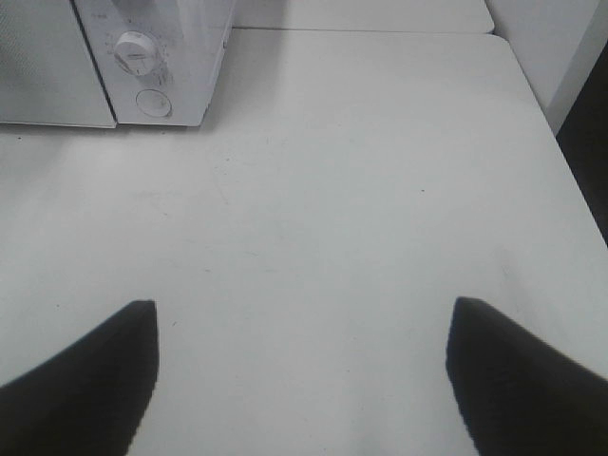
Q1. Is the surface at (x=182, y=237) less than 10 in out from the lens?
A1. No

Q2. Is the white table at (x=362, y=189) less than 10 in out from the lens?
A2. No

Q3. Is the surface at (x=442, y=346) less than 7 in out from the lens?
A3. No

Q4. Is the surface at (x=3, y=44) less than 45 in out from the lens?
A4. Yes

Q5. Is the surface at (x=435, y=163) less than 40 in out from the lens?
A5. Yes

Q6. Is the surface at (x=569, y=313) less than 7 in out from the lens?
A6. No

